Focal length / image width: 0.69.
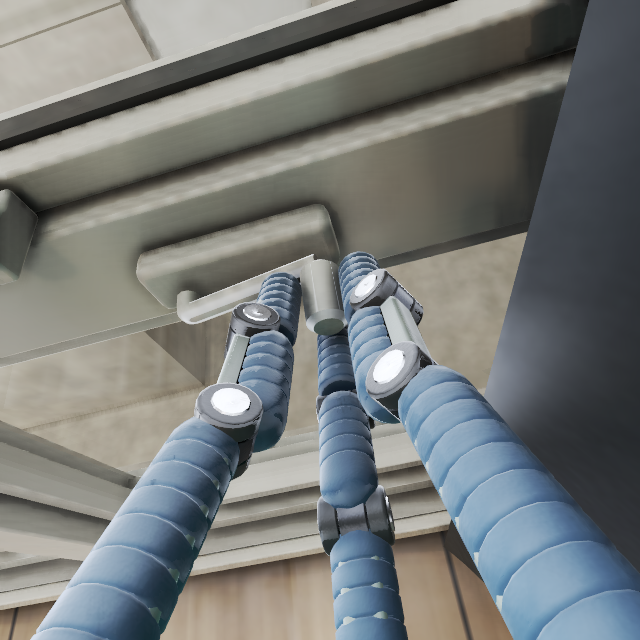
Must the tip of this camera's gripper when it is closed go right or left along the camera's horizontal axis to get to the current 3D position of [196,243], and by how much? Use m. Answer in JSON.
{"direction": "left", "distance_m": 0.057}

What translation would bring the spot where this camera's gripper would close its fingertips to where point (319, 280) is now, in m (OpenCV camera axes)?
(-0.003, -0.012, -0.001)

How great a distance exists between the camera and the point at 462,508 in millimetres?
63

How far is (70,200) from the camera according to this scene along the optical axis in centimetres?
20.0

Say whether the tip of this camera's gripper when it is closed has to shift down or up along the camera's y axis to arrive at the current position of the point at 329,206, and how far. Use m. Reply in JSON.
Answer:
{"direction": "up", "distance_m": 0.048}

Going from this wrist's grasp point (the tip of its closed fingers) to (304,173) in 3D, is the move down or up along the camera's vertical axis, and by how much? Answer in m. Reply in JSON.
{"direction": "up", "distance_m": 0.057}

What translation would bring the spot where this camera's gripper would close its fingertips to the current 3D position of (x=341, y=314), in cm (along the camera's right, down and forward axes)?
(0.5, 0.0, -0.7)

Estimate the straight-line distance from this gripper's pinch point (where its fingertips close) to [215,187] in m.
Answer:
0.071

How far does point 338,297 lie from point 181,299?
0.245ft

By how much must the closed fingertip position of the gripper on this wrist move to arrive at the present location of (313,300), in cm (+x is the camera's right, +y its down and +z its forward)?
(-0.5, -0.5, -0.5)

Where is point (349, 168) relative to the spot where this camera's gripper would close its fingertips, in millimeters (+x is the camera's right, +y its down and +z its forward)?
(10, -60, 17)

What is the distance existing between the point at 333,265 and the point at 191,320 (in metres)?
0.067

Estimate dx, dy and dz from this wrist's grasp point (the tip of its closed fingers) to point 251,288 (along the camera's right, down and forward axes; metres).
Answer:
(-0.030, -0.011, 0.016)

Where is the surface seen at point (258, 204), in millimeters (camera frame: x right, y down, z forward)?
(-26, -50, 193)

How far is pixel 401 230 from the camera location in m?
0.217

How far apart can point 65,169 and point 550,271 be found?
187mm

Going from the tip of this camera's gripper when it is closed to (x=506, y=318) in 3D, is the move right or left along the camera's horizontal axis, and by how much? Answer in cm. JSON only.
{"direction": "right", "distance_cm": 4.8}

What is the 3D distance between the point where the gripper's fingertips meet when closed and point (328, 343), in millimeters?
11

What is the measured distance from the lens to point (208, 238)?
7.76 inches

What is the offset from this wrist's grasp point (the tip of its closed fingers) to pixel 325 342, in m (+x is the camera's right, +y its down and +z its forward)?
(0.000, 0.011, 0.004)
